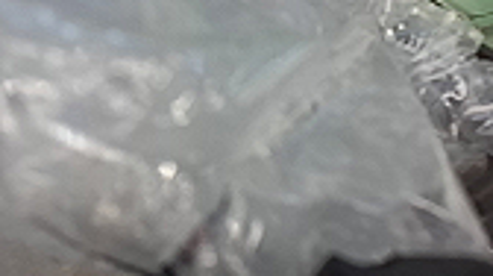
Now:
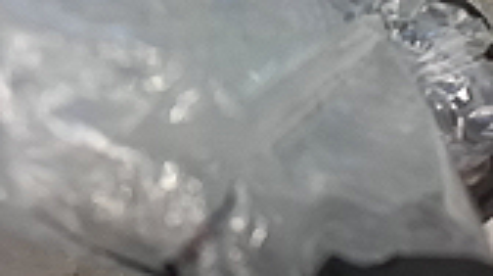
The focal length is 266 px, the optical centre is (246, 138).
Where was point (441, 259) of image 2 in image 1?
on the gripper
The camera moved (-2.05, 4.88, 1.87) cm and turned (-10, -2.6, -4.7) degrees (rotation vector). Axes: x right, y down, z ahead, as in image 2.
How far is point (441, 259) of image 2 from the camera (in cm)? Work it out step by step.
Match in image 1: it moves with the camera, so can't triangulate
Depth ≈ 7.2 cm
